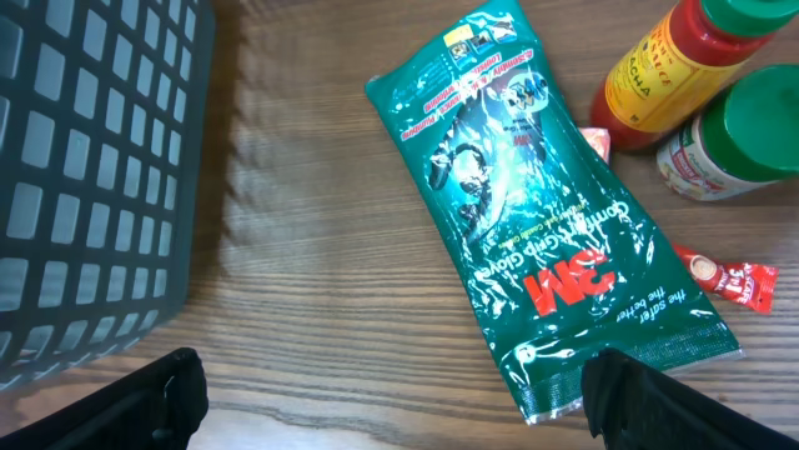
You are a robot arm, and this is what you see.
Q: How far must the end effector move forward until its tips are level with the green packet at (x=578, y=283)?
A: 15.7 cm
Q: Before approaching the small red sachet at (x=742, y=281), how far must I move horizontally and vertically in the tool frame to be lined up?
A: right by 24.2 cm, then down by 8.8 cm
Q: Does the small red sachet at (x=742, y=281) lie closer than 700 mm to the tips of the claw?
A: yes
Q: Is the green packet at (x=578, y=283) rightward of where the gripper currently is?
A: yes
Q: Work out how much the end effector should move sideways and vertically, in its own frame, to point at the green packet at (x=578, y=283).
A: right by 12.0 cm, then down by 8.2 cm
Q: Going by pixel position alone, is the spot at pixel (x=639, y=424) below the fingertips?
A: yes
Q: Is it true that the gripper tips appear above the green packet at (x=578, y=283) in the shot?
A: no
